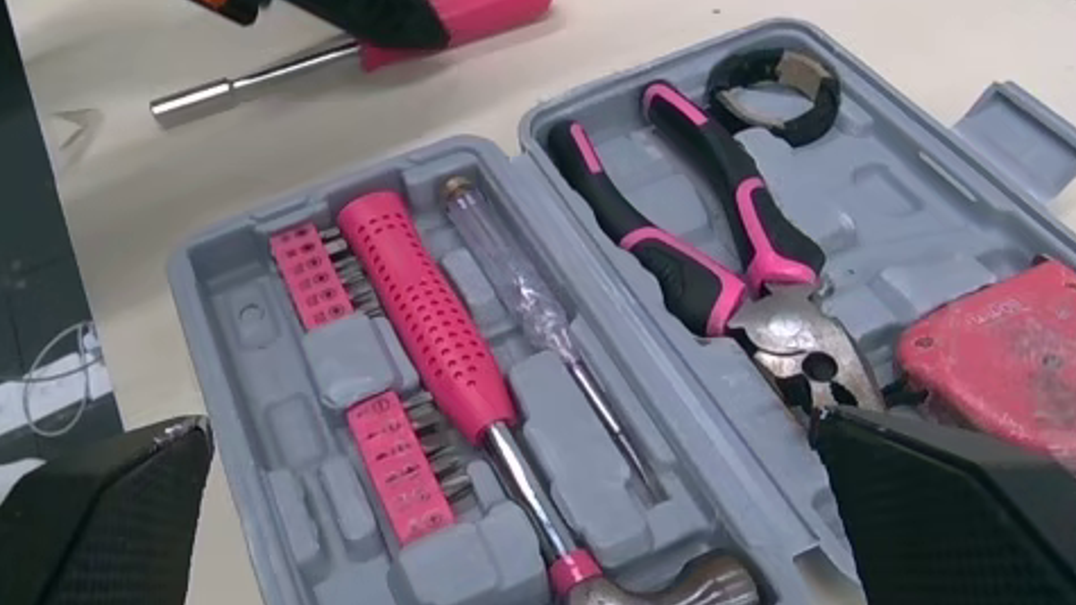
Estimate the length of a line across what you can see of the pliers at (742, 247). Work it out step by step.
Real size ≈ 4.6 cm
Edge pixels: (666, 307), (785, 215)
Apparent size = √((785 − 666)² + (307 − 215)²) = 150 px
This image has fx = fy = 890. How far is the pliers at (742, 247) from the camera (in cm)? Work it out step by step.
Distance from the camera = focal length × real size ÷ apparent size = 890 × 4.6 ÷ 150 = 27.3 cm
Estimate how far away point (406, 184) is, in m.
0.309
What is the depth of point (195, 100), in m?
0.372
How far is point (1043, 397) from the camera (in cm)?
22.1
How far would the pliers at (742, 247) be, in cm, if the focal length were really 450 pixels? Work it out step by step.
Distance from the camera = focal length × real size ÷ apparent size = 450 × 4.6 ÷ 150 = 13.8 cm
